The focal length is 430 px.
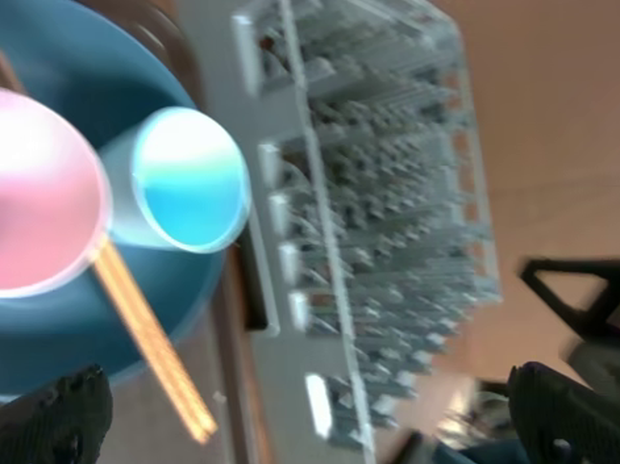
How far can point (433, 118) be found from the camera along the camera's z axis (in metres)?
0.711

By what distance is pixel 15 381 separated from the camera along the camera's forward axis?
0.192 metres

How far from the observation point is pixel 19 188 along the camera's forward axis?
0.167 meters

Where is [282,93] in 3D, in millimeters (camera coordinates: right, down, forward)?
(-20, -99, 307)

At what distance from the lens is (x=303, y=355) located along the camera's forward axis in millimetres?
345

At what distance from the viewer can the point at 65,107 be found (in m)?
0.258

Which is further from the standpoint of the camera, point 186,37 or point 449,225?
point 449,225

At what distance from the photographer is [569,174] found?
2.575 ft

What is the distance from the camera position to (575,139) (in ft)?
2.527

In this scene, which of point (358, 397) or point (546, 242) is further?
point (546, 242)

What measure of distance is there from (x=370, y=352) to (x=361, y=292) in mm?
123

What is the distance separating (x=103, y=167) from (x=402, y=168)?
49.2 centimetres

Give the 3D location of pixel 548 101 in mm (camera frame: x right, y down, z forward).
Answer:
(437, -239, 781)

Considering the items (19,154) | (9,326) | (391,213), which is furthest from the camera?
(391,213)

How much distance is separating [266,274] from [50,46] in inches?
8.15

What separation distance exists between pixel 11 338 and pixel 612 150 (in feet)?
2.915

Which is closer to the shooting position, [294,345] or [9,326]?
[9,326]

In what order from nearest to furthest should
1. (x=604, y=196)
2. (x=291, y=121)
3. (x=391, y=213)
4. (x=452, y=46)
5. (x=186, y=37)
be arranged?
1. (x=291, y=121)
2. (x=186, y=37)
3. (x=391, y=213)
4. (x=452, y=46)
5. (x=604, y=196)

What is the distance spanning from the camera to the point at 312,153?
30.6 centimetres

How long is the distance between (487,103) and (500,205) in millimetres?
203

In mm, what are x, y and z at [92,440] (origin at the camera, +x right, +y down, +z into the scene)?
(-45, 44, 88)

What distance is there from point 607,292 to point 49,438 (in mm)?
330

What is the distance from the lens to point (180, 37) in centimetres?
33.1
